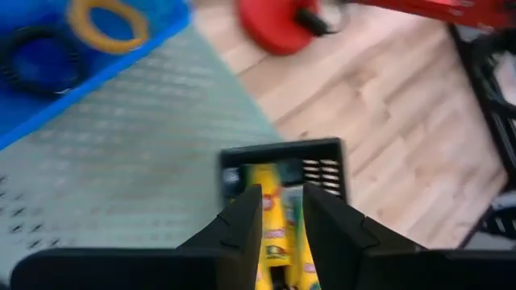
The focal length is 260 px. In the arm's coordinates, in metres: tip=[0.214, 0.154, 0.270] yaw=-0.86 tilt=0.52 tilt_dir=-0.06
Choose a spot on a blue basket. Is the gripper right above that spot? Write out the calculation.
Blue basket: at (27, 109)
Spot straight below the gripper: (193, 163)
Offset right in the picture ≈ -0.193 m
Offset up in the picture ≈ 0.067 m
Picture right, in the arm's axes = (cos(yaw), sin(yaw)) = (cos(-0.86), sin(-0.86)) = (0.652, -0.758)
Picture up, in the arm's axes = (-sin(yaw), cos(yaw)) = (0.758, 0.652)
Move = offset right × picture right + offset up × picture up = -0.193 × (0.652, -0.758) + 0.067 × (0.758, 0.652) = (-0.075, 0.190) m
Target = tip + move = (0.214, 0.154) + (-0.075, 0.190) = (0.139, 0.344) m
Length of the move = √((-0.075)² + 0.190²) = 0.204 m
Lined up (within 0.02 m)? 0.204 ≥ 0.02, so no
